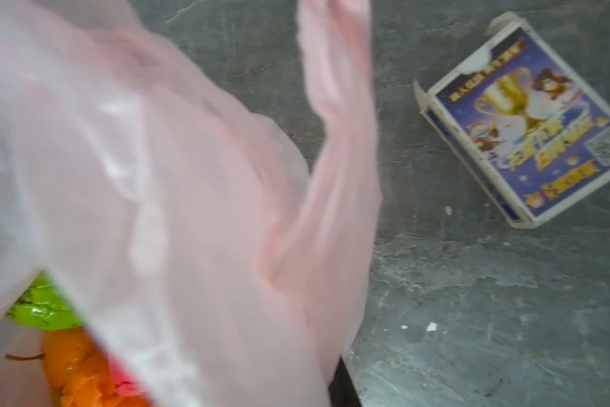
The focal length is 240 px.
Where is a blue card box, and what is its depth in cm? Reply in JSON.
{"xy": [528, 124], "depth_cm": 12.9}
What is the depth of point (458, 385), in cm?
14.9
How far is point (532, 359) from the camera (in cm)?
13.9
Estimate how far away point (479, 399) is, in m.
0.14
